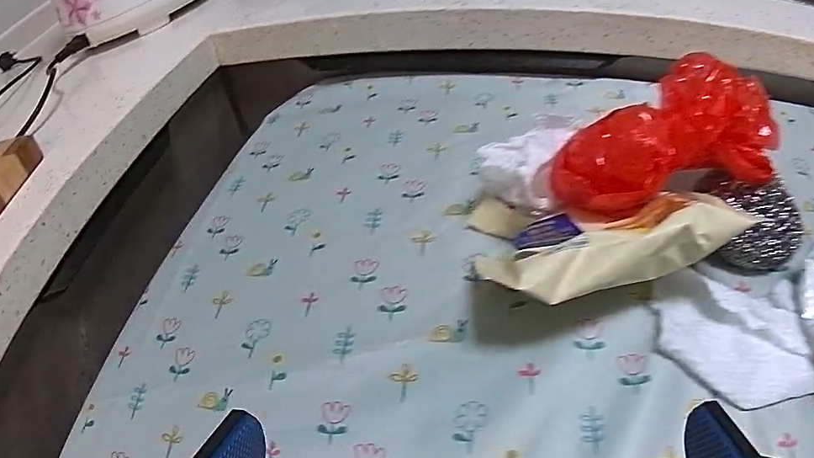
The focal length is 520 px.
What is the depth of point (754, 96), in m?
0.253
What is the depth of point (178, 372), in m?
0.263
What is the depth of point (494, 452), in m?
0.223
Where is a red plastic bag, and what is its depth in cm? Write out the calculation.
Position in the image: (615, 164)
Edges: (595, 121), (632, 209)
Apparent span = sqrt((632 - 595)^2 + (209 - 121)^2) = 95 px
Real span: about 4.9 cm
Distance from the camera = focal length * real span / apparent span = 520 * 4.9 / 95 = 26.8 cm
